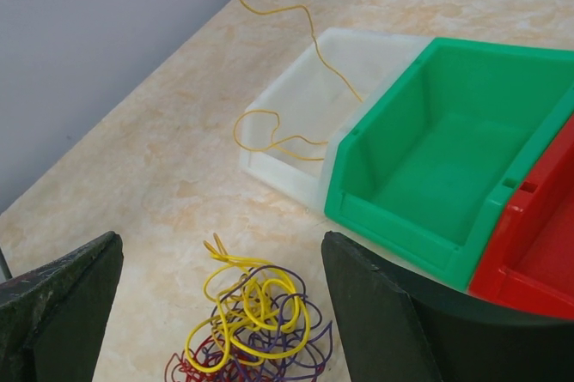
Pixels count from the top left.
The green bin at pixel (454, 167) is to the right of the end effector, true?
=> yes
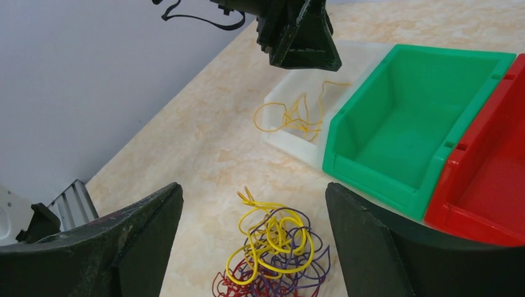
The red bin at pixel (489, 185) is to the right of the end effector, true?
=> yes
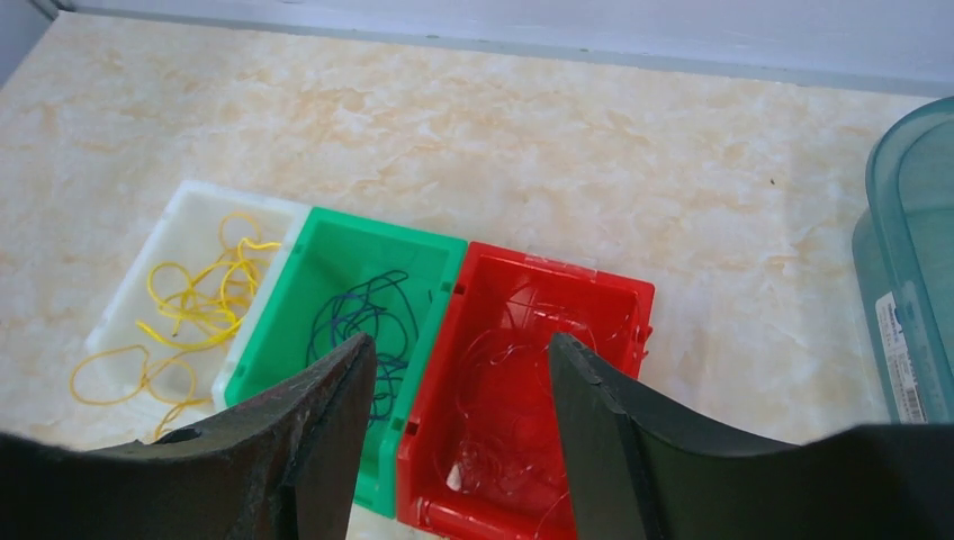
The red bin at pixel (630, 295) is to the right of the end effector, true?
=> yes
